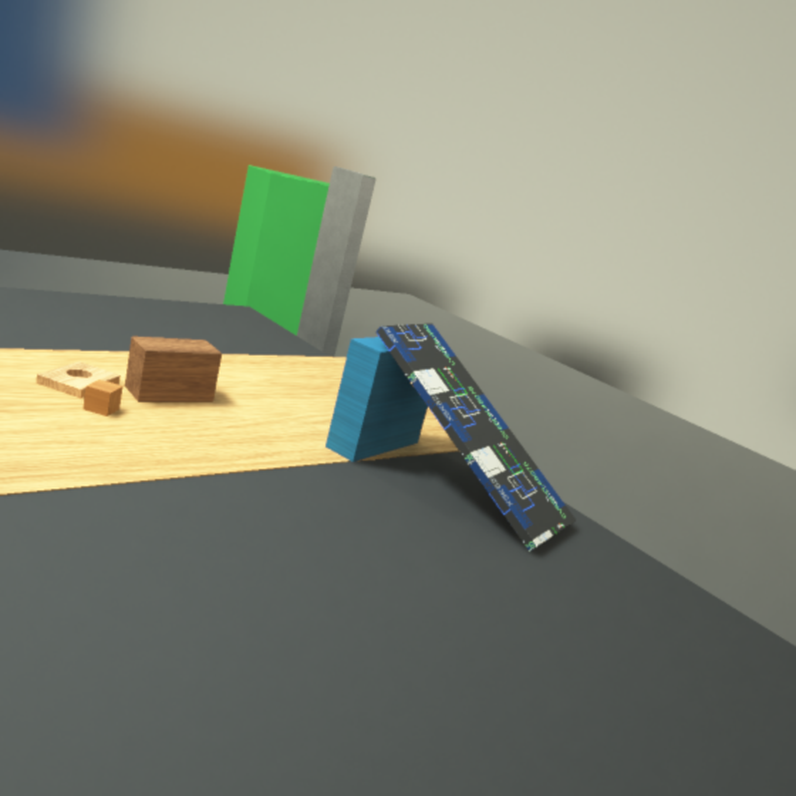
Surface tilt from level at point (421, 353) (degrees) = 31
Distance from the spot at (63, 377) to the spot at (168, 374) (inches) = 4
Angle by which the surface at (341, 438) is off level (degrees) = 90
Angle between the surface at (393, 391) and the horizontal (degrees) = 90
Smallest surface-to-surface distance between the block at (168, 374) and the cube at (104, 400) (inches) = 1
